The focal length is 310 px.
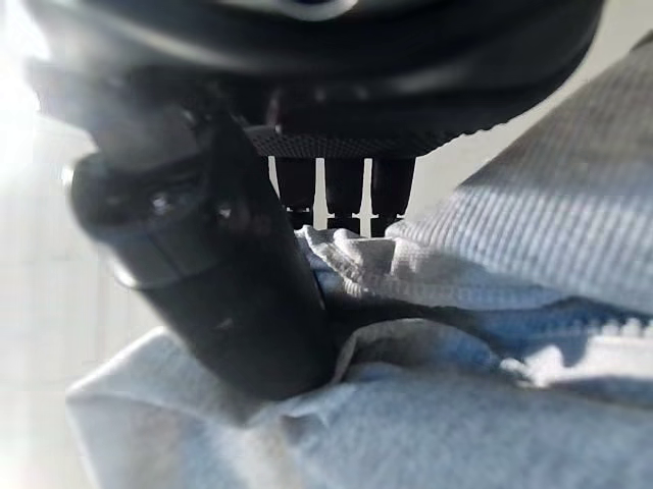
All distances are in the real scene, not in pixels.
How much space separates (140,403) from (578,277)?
0.103m

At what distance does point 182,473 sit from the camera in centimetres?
7.7

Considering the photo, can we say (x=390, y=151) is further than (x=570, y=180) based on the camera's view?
Yes

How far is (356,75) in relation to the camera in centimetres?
5.6

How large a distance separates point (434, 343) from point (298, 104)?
0.200 feet

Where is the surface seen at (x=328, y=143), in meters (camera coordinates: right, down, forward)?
(0.001, -0.033, 0.091)

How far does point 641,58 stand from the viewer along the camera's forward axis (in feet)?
0.203

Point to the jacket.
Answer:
(571, 255)

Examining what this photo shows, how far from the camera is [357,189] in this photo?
146 mm

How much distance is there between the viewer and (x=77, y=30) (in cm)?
4.5

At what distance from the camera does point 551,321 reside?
66 mm

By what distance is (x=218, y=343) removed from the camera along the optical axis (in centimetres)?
6.6

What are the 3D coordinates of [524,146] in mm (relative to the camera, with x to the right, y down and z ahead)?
(47, -26, 73)

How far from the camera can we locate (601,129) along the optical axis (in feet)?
0.204

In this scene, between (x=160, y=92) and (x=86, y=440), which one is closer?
(x=160, y=92)

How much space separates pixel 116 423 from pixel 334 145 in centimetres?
9.4
